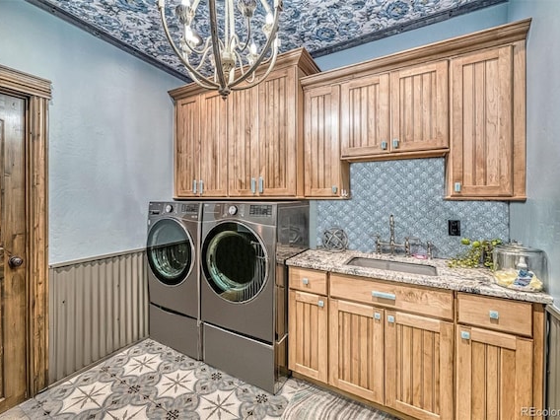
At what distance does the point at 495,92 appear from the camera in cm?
174

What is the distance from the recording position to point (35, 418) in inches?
65.6

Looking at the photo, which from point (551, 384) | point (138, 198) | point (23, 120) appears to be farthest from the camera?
point (138, 198)

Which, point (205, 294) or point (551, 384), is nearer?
point (551, 384)

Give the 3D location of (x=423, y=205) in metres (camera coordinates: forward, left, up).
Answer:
(2.21, -1.15, 0.03)

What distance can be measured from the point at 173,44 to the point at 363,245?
207cm

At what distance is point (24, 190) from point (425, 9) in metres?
3.24

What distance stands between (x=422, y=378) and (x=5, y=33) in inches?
135

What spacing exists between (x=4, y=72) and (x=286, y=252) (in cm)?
224

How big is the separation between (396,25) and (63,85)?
106 inches

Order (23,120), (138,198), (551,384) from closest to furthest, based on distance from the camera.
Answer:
1. (551,384)
2. (23,120)
3. (138,198)

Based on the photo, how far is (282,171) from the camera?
2278mm

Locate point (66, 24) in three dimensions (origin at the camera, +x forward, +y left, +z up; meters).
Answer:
(1.98, 1.64, 1.42)

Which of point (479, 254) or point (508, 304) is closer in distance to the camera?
point (508, 304)

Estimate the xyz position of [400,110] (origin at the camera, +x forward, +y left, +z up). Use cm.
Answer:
(199, -87, 72)

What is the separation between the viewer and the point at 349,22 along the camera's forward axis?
219cm

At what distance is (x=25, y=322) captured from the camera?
1.85 meters

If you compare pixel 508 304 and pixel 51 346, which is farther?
pixel 51 346

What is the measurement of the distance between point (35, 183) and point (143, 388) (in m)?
1.69

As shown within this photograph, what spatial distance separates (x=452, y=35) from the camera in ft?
7.05

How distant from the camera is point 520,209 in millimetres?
1796

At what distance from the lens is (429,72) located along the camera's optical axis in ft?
6.23
